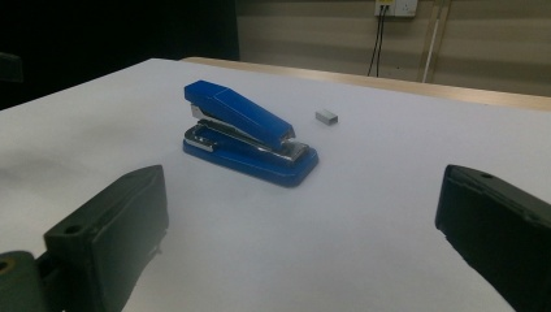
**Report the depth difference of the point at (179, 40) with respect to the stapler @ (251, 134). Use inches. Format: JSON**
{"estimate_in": 31.8}

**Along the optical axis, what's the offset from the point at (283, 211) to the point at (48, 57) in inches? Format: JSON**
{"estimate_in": 20.5}

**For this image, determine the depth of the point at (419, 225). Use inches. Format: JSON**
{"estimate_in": 7.3}

